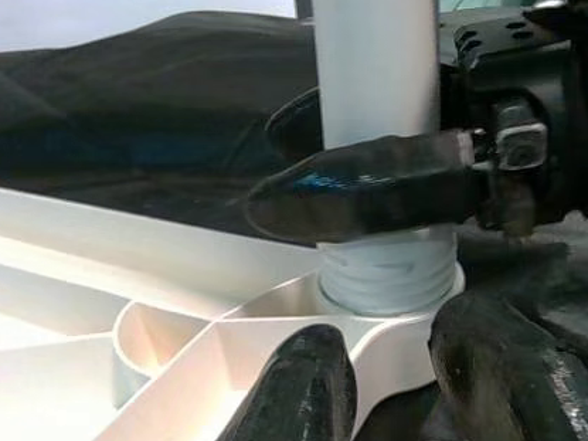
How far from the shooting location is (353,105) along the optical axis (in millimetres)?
164

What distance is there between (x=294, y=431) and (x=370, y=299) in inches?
4.60

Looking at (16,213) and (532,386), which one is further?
(16,213)

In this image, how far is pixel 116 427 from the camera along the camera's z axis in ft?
0.479

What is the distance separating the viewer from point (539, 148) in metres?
0.145

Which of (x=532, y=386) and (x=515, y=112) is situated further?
(x=515, y=112)

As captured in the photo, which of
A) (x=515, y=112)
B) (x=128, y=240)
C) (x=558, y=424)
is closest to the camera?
(x=558, y=424)

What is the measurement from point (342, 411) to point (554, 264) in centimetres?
15.4

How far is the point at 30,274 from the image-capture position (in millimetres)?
260

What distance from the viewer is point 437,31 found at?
0.534 feet

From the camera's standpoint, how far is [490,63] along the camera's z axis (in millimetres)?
150

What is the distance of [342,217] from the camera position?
0.499 feet

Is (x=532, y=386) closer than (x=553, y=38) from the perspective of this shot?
Yes

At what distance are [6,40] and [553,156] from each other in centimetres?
64.7

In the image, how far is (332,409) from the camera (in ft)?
0.237

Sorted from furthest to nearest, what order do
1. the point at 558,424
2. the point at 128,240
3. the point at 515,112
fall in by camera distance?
the point at 128,240 → the point at 515,112 → the point at 558,424

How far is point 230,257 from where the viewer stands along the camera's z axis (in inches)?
8.96

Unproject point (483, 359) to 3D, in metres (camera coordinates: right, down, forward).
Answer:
(0.026, 0.019, 0.076)

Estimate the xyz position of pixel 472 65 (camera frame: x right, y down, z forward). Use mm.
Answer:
(47, -41, 151)

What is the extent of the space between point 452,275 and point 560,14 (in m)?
0.082

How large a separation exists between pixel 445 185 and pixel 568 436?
0.097m

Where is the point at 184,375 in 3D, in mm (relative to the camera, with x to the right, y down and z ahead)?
(-31, 45, 167)
